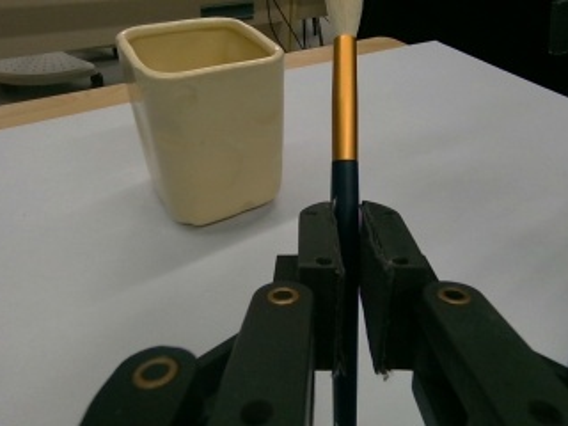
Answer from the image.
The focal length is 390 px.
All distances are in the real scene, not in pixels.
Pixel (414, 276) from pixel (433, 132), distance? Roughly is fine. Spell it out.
Thirteen inches.
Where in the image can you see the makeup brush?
(343, 107)
